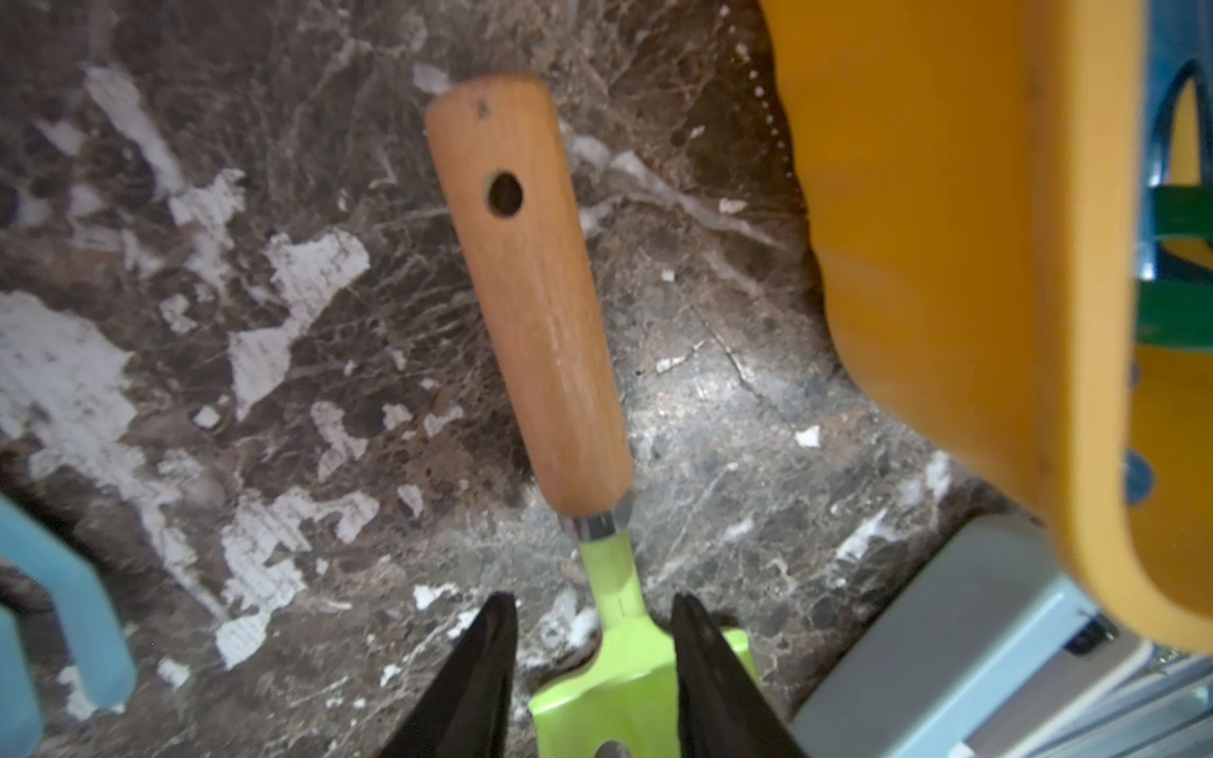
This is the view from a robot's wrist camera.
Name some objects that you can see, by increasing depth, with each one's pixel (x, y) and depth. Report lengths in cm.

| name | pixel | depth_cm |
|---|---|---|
| green spatula | [496, 143] | 6.8 |
| green plastic object | [627, 695] | 13.5 |

